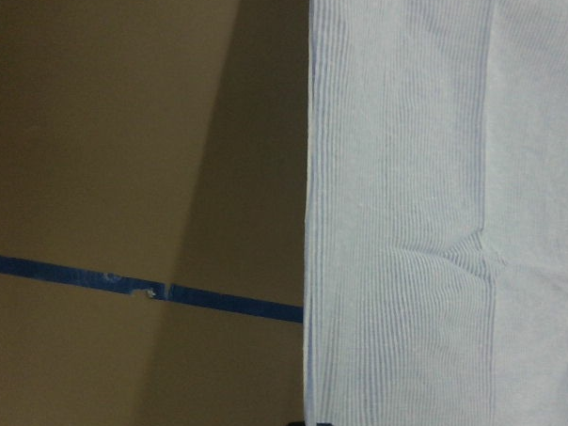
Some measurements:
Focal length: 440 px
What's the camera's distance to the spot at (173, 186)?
The estimated depth of the spot at (173, 186) from the camera is 26.1 cm.
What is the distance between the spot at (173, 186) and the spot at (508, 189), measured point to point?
The distance separating the spot at (173, 186) and the spot at (508, 189) is roughly 20.6 cm.
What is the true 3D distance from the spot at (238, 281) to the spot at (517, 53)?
The 3D distance between the spot at (238, 281) and the spot at (517, 53) comes to 22.6 cm.
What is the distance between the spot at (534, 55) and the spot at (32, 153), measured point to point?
From the spot at (534, 55) to the spot at (32, 153) it is 30.9 cm.
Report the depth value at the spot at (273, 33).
In camera coordinates, the spot at (273, 33) has a depth of 26.6 cm.
